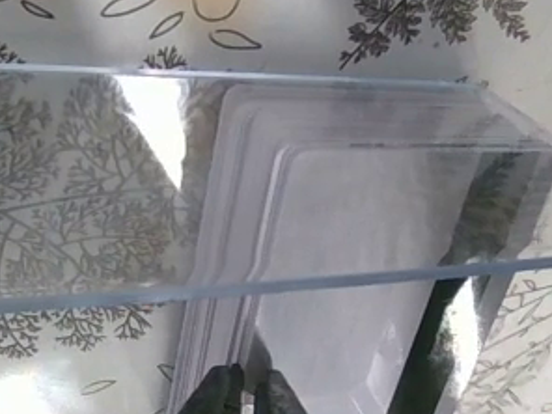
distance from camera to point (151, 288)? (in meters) 0.160 meters
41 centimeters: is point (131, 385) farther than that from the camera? No
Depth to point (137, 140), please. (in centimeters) 14.4 centimeters
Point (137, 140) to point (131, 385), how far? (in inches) 2.3 inches
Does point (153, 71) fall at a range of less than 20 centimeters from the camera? Yes
